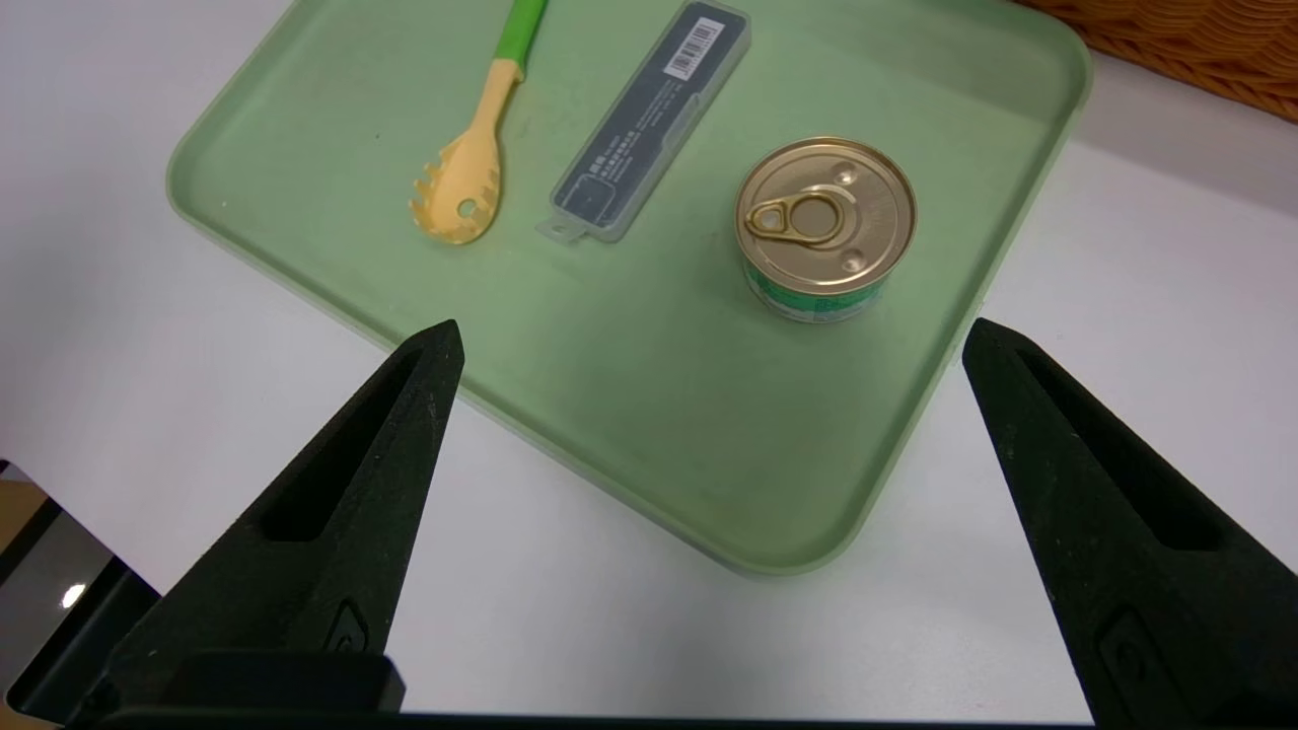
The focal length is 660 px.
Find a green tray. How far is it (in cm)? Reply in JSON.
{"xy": [727, 412], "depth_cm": 26.5}
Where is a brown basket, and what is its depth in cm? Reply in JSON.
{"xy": [1219, 44], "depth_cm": 24.7}
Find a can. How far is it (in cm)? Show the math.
Position in the image: (826, 199)
Edge pixels: (745, 179), (890, 271)
Apparent size = sqrt((890 - 745)^2 + (271 - 179)^2) = 172 px
Real size: about 6.5 cm
Depth = focal length * real size / apparent size = 660 * 6.5 / 172 = 24.9 cm
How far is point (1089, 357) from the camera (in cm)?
25.1
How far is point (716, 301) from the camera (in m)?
0.28
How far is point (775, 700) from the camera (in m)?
0.23
